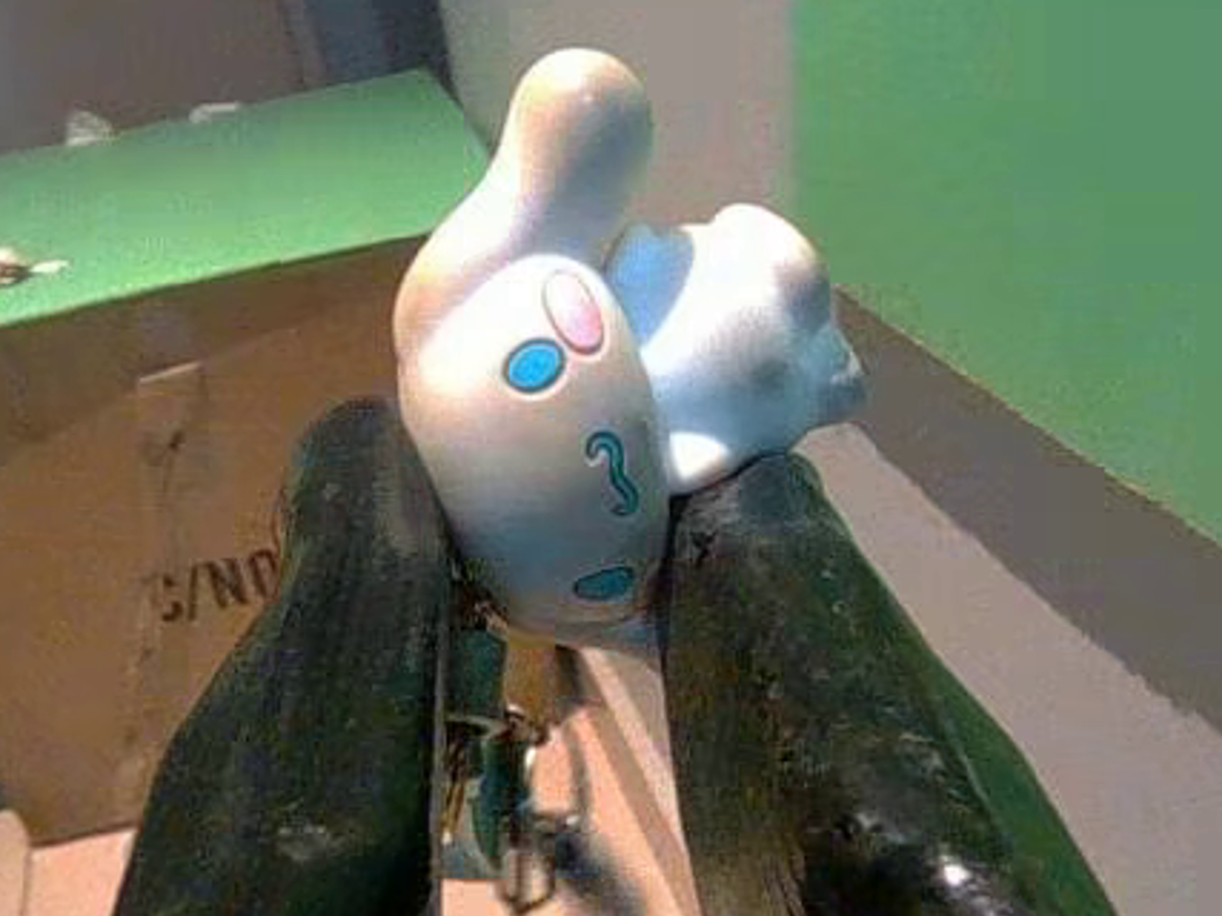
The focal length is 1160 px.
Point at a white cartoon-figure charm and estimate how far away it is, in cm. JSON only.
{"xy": [593, 370], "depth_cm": 8.4}
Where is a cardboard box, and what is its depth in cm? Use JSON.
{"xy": [124, 462], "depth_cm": 81.3}
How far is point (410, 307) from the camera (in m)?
0.093
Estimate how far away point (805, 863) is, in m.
0.061
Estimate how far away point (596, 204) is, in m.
0.084
